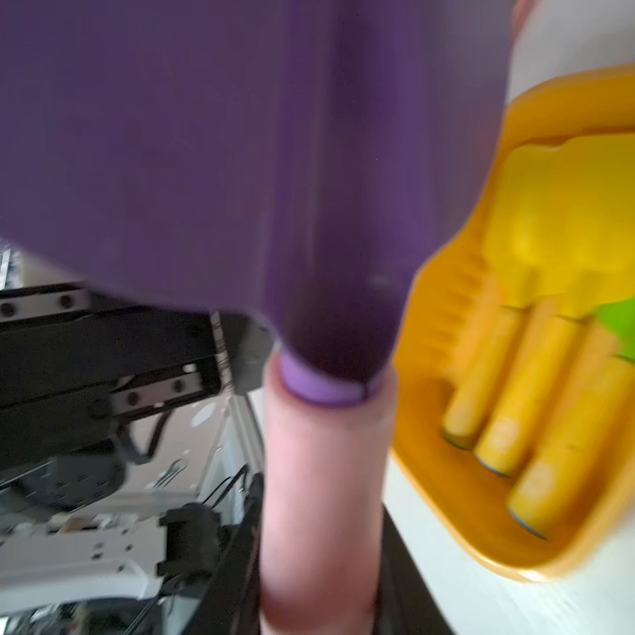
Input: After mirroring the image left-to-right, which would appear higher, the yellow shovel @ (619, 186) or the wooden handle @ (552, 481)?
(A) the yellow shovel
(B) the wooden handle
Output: (A) the yellow shovel
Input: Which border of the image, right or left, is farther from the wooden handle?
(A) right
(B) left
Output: (B) left
